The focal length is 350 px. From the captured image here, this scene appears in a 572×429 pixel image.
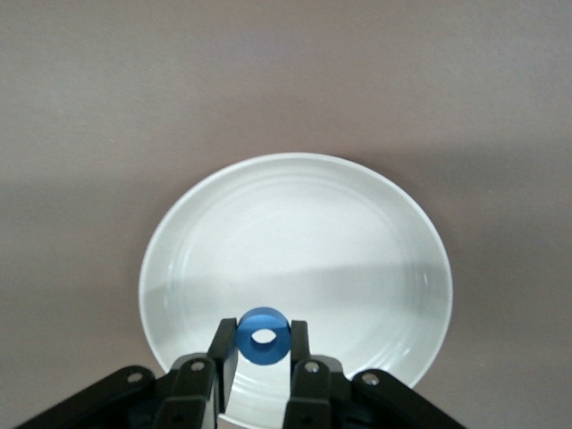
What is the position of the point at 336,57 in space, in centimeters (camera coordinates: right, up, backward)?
(2.9, 9.4, -20.5)

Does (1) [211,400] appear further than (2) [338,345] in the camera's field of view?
No

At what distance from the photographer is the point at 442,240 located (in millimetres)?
234

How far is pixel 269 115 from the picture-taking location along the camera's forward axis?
21.4 centimetres

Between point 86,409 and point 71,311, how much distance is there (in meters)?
0.186

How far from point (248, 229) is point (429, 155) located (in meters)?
0.125

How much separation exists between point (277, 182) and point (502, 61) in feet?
0.503

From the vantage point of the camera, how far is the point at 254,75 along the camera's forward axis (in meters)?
0.208

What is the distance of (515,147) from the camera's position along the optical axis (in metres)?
0.217

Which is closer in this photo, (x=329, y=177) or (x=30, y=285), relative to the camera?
(x=329, y=177)

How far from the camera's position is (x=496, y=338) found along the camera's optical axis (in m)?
0.252

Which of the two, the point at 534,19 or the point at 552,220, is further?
the point at 552,220

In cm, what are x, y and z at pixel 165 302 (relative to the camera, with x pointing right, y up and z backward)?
(-8.2, -5.8, -23.0)

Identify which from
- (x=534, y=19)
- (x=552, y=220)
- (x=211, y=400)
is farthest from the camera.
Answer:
(x=552, y=220)

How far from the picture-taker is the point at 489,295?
0.243m

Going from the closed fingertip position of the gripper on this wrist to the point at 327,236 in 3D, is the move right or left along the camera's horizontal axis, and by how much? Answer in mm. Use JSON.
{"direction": "right", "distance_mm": 37}

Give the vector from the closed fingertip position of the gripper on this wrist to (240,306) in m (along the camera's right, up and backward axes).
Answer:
(-0.022, -0.003, -0.077)

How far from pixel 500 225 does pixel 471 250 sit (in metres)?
0.025

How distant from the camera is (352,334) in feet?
0.810

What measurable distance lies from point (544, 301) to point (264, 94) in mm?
242

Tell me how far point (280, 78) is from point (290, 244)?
105mm

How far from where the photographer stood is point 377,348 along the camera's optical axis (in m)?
0.247

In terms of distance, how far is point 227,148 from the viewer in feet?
0.720

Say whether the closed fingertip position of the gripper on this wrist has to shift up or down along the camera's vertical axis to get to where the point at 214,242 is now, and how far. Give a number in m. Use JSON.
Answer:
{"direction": "up", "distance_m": 0.042}

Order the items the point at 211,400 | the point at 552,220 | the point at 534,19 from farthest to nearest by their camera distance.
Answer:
1. the point at 552,220
2. the point at 534,19
3. the point at 211,400

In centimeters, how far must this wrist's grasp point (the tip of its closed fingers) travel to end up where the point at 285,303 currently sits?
7.8

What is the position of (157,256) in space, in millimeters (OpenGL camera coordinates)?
(-81, -26, -215)
